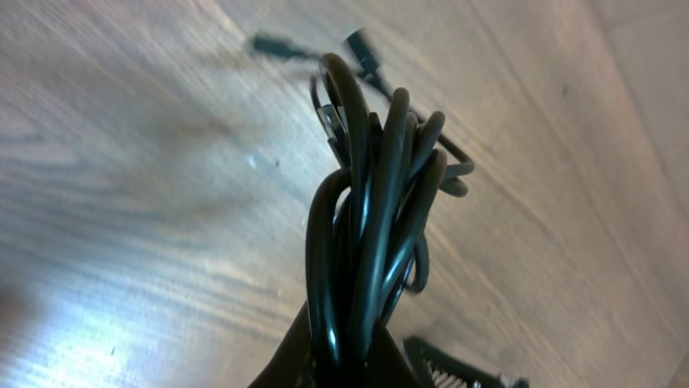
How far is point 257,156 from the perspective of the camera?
311 mm

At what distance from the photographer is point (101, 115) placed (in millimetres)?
259

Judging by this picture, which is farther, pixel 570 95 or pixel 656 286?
pixel 656 286

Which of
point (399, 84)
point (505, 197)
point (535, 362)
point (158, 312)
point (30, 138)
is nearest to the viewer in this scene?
point (30, 138)

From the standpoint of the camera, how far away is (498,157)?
43.5 cm

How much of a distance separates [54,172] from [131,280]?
9.9 cm

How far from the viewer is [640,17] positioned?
0.48m

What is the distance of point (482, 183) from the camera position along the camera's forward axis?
0.43 metres

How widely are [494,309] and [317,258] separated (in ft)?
1.55

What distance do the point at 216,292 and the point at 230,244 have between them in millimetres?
46

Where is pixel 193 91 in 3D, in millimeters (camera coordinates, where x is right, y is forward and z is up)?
(-123, 282, 84)

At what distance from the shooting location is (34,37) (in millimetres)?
237

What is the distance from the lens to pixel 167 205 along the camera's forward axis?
0.942 feet

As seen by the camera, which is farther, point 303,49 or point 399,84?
point 399,84

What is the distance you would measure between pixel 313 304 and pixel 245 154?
0.25 metres

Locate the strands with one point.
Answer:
[370, 216]

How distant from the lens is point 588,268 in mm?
557

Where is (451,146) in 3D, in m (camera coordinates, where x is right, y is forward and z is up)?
(0.121, 0.400, 0.056)
